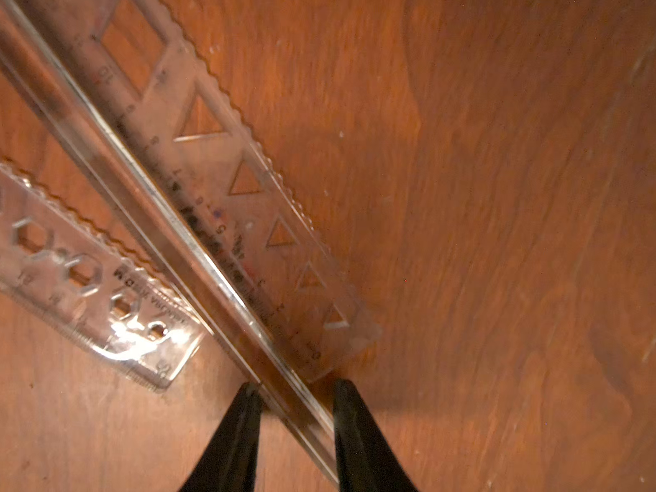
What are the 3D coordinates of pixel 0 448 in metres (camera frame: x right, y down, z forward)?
(-0.110, 0.063, 0.085)

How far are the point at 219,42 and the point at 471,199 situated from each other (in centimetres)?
8.6

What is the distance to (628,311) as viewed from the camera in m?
0.113

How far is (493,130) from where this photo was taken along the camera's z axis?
9.1cm

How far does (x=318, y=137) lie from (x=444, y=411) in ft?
0.331

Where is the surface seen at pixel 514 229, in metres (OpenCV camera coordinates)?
(0.061, -0.005, 0.099)

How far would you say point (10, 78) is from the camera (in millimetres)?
66

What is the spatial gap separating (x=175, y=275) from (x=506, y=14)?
12.1 centimetres

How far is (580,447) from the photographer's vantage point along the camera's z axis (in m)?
0.123

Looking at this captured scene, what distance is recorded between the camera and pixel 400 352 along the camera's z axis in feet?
0.332

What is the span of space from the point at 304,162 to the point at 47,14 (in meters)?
0.075

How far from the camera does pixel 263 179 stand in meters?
0.082

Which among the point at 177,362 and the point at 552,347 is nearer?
the point at 177,362

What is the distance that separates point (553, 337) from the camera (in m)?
0.110

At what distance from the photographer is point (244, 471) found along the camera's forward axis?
6.3 centimetres

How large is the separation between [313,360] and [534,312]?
79mm

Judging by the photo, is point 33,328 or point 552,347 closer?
point 33,328

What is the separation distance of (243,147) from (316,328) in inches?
2.28

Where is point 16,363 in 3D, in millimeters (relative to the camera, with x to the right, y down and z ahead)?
(-99, 35, 80)

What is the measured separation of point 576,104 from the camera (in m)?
0.093
